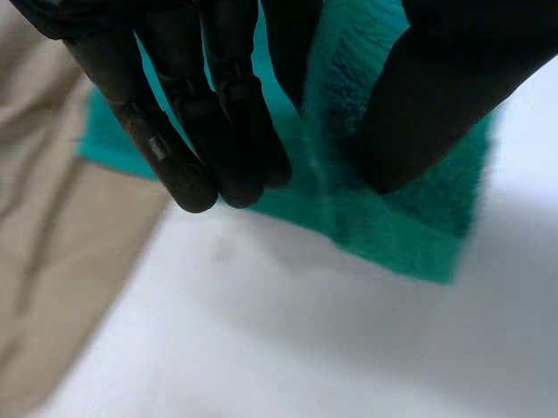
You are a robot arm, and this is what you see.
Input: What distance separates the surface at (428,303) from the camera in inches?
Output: The estimated depth of the surface at (428,303) from the camera is 8.3 inches.
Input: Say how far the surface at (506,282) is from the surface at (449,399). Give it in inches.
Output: The surface at (506,282) and the surface at (449,399) are 3.0 inches apart.
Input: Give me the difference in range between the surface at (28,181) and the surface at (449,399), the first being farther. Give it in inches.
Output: The surface at (28,181) is farther from the camera than the surface at (449,399) by 4.8 inches.
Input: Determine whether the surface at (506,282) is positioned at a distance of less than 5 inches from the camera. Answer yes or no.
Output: no
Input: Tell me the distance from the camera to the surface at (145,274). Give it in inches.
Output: Measured from the camera, the surface at (145,274) is 10.5 inches away.
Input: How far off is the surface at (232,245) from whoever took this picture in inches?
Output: The range from the camera to the surface at (232,245) is 9.9 inches.
